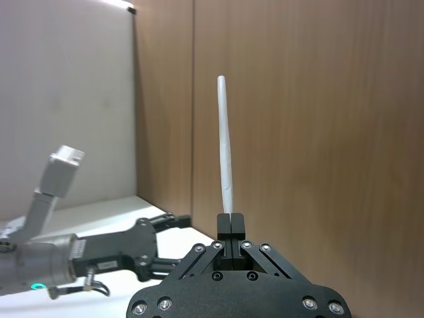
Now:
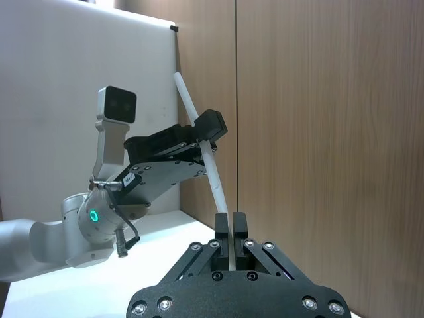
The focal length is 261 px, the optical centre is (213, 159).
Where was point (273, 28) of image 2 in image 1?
[228, 21]
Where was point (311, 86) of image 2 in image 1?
[259, 79]
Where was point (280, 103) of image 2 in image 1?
[232, 94]
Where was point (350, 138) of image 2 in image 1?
[290, 129]
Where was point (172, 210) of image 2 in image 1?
[128, 195]
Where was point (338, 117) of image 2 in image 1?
[282, 109]
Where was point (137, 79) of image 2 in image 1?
[91, 61]
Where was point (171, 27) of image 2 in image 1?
[128, 9]
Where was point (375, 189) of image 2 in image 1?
[309, 174]
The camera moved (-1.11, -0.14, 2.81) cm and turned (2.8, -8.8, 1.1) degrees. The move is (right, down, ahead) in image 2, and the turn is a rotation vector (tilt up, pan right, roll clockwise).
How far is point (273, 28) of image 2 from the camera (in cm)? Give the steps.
Same point in image 1: (228, 21)
Lens distortion: small
Without the rotation = (228, 21) rotated by (-2.8, 8.8, -1.1) degrees = (265, 34)
Shift in x = 265 - 273 = -8 px, too small to triangulate
Estimated depth ~ 53.4 cm
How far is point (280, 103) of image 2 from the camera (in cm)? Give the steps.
Same point in image 1: (232, 94)
Lens distortion: small
Without the rotation = (232, 94) rotated by (-2.8, 8.8, -1.1) degrees = (271, 105)
Shift in x = 271 - 280 = -9 px, too small to triangulate
Estimated depth ~ 53.9 cm
